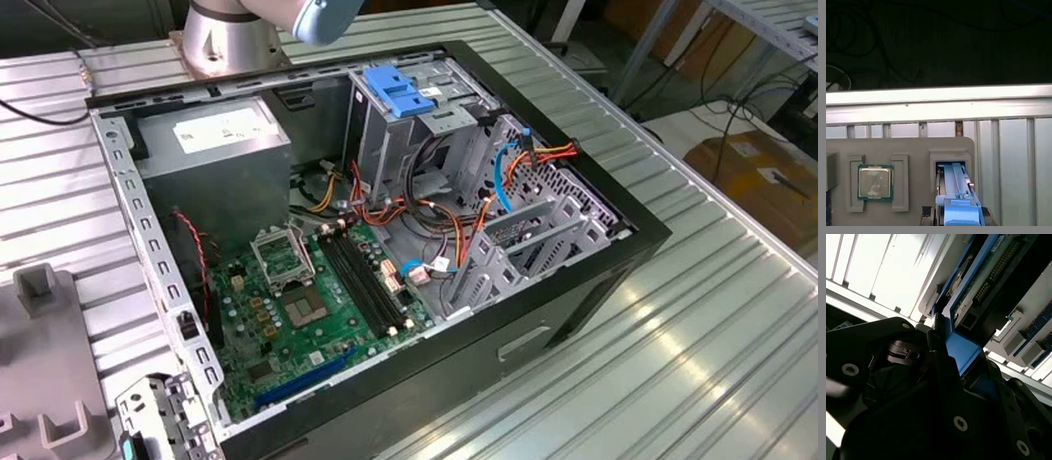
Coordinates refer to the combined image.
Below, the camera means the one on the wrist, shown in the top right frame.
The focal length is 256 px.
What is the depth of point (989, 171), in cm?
28.4
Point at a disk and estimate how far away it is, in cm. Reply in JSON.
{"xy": [960, 215], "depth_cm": 12.5}
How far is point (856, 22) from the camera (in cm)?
109.7
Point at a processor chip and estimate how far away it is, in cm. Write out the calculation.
Pixel: (874, 181)
Edges: (857, 182), (892, 182)
Apparent span = 892 − 857 = 35 px
Physical span ≈ 3.6 cm
Distance from the camera = focal length × physical span / apparent span = 256 × 3.6 / 35 = 26.3 cm
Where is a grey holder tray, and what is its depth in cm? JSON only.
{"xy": [911, 148], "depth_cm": 27.3}
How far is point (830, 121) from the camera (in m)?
0.279
